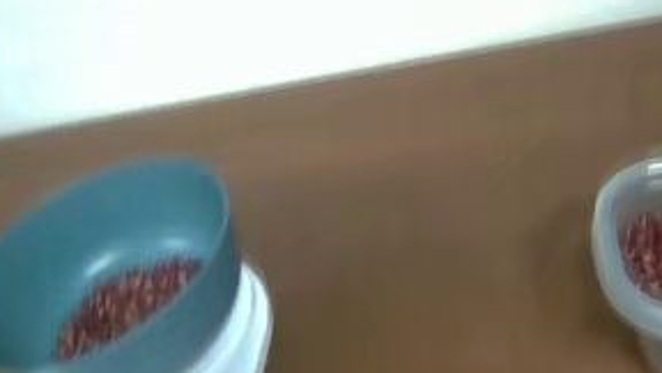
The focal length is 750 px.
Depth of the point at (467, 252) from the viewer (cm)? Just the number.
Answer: 49.1
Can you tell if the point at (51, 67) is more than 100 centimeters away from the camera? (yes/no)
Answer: No.
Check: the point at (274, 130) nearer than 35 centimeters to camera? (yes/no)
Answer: No.
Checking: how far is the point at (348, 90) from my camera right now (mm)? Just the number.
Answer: 701
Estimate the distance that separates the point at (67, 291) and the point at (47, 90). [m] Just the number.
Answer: 0.364
